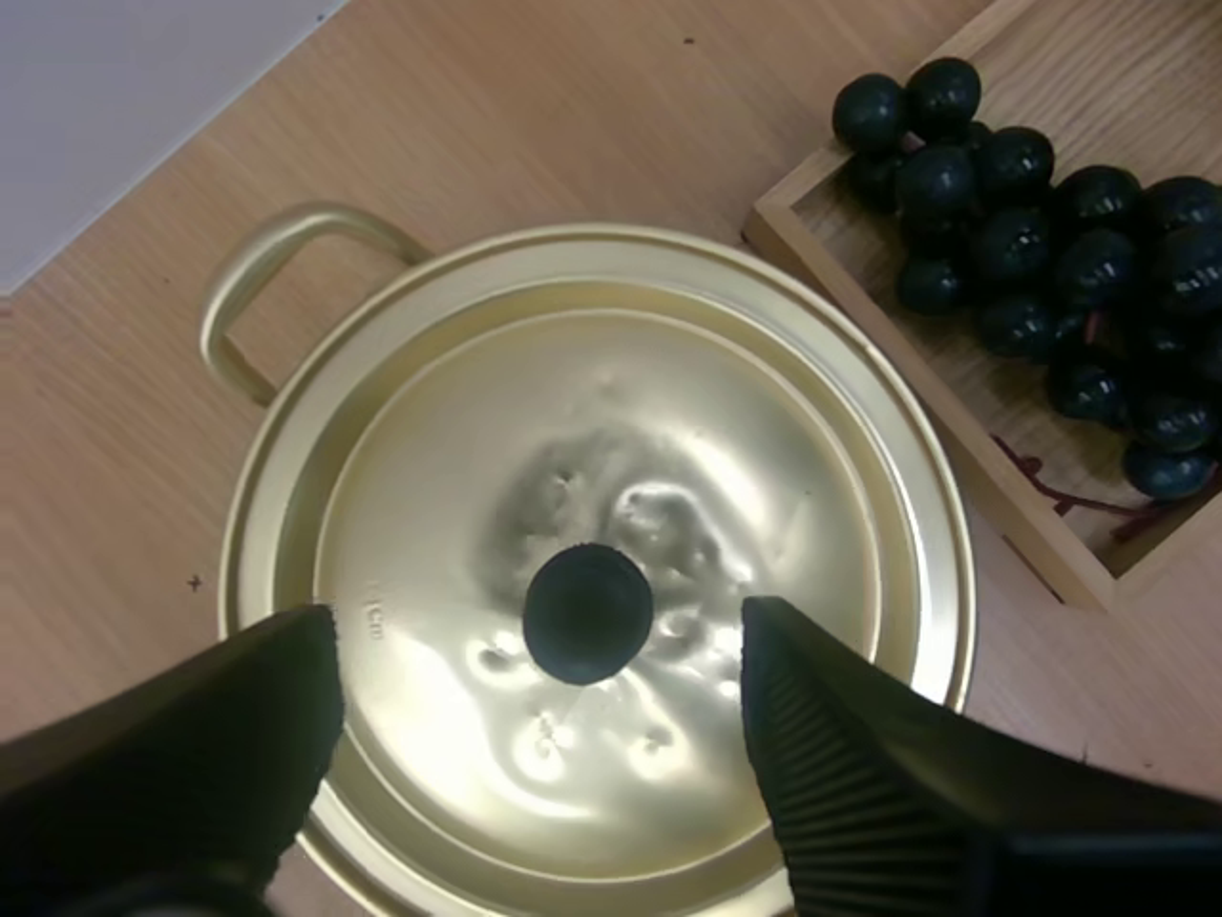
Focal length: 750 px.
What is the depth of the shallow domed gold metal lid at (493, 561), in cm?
17.2
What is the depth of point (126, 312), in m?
0.251
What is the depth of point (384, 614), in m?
0.174
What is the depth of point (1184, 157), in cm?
23.4
